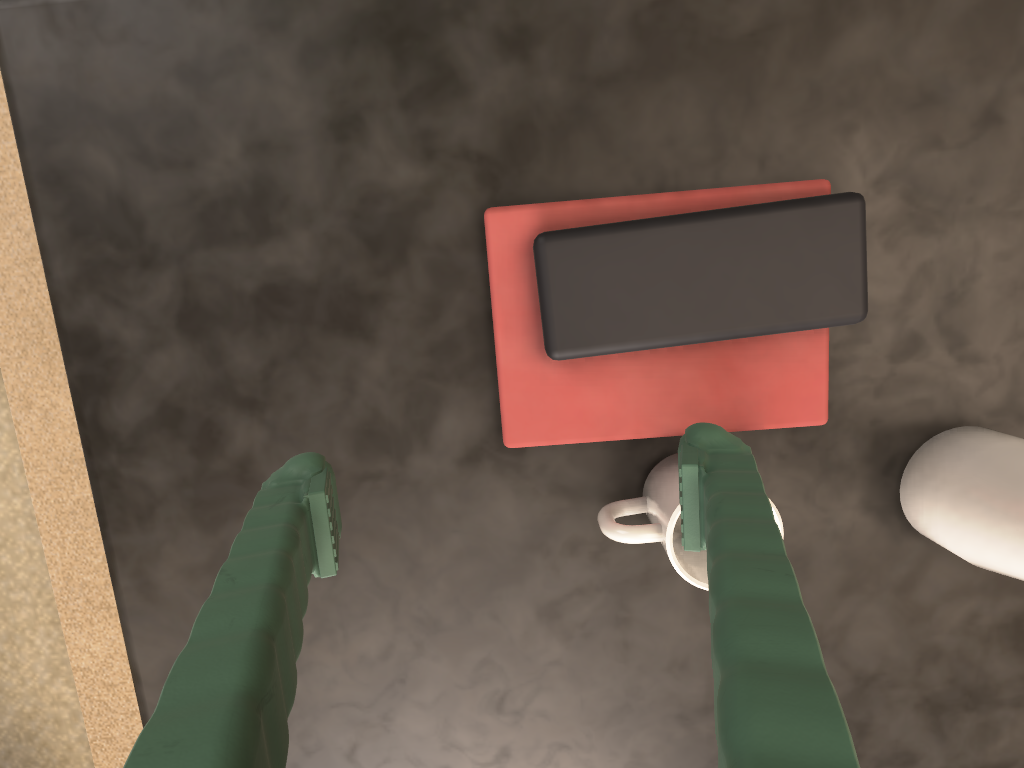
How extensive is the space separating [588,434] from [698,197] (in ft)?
0.547

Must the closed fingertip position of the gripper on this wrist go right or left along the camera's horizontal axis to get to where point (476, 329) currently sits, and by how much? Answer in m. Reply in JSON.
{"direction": "left", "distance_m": 0.023}

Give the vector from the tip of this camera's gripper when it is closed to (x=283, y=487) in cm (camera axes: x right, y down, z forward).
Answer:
(-8.4, -0.3, -2.7)

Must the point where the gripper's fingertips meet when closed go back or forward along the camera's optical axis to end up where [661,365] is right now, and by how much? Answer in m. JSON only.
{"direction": "forward", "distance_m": 0.126}

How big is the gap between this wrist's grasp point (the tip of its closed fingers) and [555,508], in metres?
0.180

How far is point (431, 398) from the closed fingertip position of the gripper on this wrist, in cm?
17.0

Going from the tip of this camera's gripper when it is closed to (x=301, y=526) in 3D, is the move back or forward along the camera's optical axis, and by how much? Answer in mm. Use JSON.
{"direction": "back", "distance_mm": 53}

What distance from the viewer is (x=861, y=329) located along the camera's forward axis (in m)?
0.376

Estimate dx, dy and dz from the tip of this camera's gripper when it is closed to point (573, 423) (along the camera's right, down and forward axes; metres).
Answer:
(0.043, -0.015, 0.133)

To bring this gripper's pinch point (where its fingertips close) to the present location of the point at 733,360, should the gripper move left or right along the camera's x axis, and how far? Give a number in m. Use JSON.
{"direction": "right", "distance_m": 0.148}

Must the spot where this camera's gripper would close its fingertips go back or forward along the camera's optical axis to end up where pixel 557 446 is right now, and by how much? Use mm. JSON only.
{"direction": "forward", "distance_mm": 162}

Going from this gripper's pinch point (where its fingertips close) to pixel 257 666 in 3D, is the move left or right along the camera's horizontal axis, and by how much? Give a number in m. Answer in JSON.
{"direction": "left", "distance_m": 0.046}

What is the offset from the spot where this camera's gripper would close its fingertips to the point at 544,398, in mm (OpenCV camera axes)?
(24, -32, 131)

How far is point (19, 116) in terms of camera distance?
36.0 centimetres

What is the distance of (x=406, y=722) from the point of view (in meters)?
0.430

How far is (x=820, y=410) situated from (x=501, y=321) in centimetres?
22.0

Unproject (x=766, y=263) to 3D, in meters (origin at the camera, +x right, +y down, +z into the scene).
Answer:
(0.152, -0.072, 0.323)

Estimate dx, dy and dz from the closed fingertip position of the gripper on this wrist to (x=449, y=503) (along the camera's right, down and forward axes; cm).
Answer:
(-4.4, 4.7, 17.0)

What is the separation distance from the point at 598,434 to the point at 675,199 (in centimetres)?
15.8

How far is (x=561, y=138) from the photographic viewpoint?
0.358 m
